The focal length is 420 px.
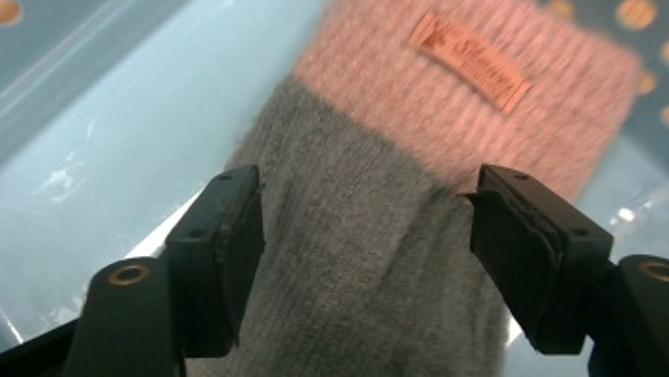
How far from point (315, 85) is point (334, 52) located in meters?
0.01

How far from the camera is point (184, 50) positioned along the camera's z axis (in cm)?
15.3

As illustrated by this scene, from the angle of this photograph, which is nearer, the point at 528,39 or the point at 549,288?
the point at 549,288

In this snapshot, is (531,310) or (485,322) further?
(485,322)

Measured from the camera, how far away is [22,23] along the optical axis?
5.56 inches

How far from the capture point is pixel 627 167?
136 millimetres

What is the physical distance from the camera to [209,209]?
0.279ft

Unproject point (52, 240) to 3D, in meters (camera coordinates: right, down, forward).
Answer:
(-0.097, 0.018, 0.143)

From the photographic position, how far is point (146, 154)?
0.15 metres

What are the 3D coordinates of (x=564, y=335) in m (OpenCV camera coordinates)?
(0.043, 0.028, 0.076)

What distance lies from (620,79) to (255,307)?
4.84 inches

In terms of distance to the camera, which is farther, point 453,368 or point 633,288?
point 453,368

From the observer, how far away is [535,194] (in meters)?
0.09

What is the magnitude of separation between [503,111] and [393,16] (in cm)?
4.6

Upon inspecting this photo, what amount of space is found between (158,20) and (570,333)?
6.38 inches

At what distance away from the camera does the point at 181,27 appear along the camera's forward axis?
0.509ft

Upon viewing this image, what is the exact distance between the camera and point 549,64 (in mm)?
125

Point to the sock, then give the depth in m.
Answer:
[367,263], 0.112 m
